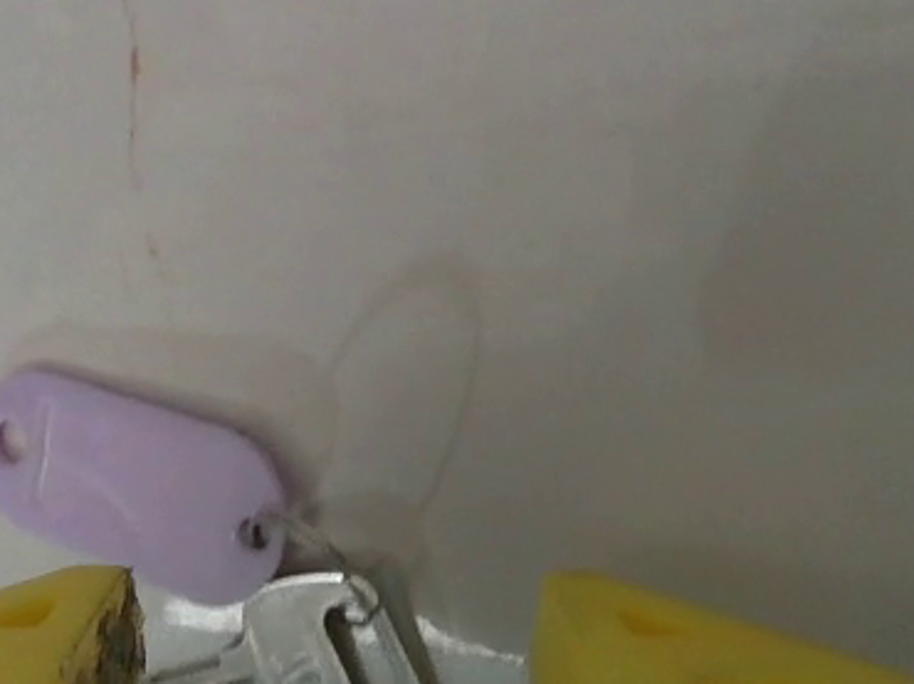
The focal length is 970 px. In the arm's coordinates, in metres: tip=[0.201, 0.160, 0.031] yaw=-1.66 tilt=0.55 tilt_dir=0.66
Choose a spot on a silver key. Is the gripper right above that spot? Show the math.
Silver key: pixel (344, 675)
Spot straight below the gripper: (404, 547)
Offset right in the image ≈ -0.008 m
Offset up in the image ≈ -0.017 m
Image right, in the arm's axes = (cos(yaw), sin(yaw)) = (cos(-1.66), sin(-1.66)) = (-0.089, -0.996)
Image up, in the arm's axes = (-sin(yaw), cos(yaw)) = (0.996, -0.089)
Move = offset right × image right + offset up × image up = -0.008 × (-0.089, -0.996) + (-0.017) × (0.996, -0.089) = (-0.016, 0.009) m
Goal = tip + move = (0.201, 0.160) + (-0.016, 0.009) = (0.185, 0.169) m
Length of the move = √((-0.016)² + 0.009²) = 0.018 m
Lined up (within 0.02 m)? 0.018 < 0.02, so yes
